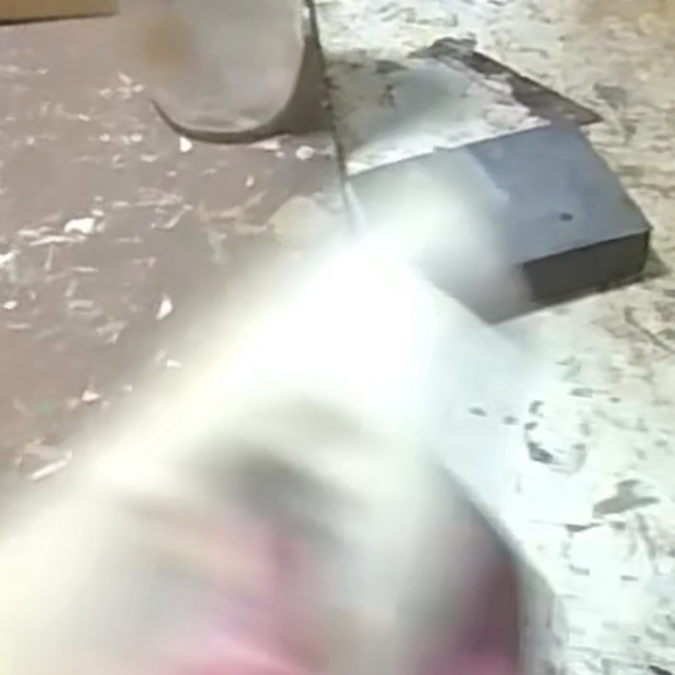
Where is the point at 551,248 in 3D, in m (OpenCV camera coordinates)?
(0.080, -0.033, 0.414)

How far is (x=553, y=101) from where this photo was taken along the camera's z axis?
0.503 meters

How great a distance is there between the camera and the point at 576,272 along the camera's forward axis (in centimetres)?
41.5

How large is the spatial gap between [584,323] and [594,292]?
0.046 feet

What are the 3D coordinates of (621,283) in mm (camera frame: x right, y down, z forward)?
(109, -21, 426)

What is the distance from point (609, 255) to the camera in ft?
1.372

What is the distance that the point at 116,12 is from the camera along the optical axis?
1.729 feet

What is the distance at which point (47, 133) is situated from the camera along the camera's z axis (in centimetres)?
48.5

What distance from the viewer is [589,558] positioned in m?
0.356

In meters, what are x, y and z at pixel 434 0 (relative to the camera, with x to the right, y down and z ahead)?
(0.050, -0.174, 0.562)

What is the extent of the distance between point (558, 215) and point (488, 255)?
0.031 metres

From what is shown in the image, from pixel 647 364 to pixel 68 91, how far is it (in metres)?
0.285

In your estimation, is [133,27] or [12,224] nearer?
[12,224]

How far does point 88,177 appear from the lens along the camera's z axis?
46.4 centimetres

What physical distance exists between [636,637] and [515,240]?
14.8 centimetres

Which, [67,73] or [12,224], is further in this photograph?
[67,73]

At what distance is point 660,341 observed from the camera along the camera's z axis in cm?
41.1

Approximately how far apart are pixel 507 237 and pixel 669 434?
3.61 inches

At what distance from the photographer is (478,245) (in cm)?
41.6

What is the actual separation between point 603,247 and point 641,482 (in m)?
0.091
